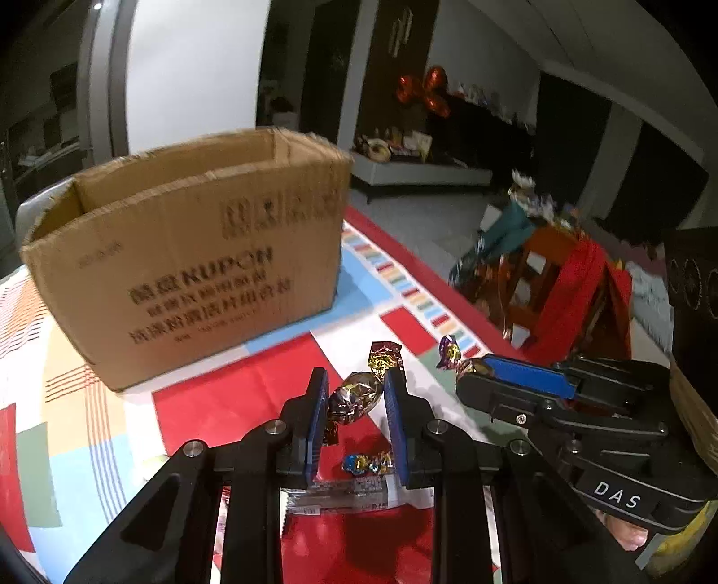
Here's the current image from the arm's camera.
Prompt: The gold-wrapped candy @ 355,395 vs the small blue-and-gold candy @ 364,462, which is nearer the lens?
a: the small blue-and-gold candy b: the gold-wrapped candy
Response: b: the gold-wrapped candy

Prompt: Is the spot at 142,164 farther from the camera than the cardboard box @ 189,252, or is it the other way around?
a: the spot at 142,164 b: the cardboard box @ 189,252
Response: a: the spot at 142,164

Prompt: What distance is the spot at 350,105 from the camera at?
a: 103.4 cm b: 200.6 cm c: 53.3 cm
Response: b: 200.6 cm

Prompt: Tell which is farther away: the spot at 388,321 or the spot at 159,356.
a: the spot at 159,356 b: the spot at 388,321
Response: b: the spot at 388,321

Prompt: Could you estimate how far the spot at 446,327 is from the camera?
a: 46.4 cm b: 17.6 cm c: 28.6 cm
Response: c: 28.6 cm

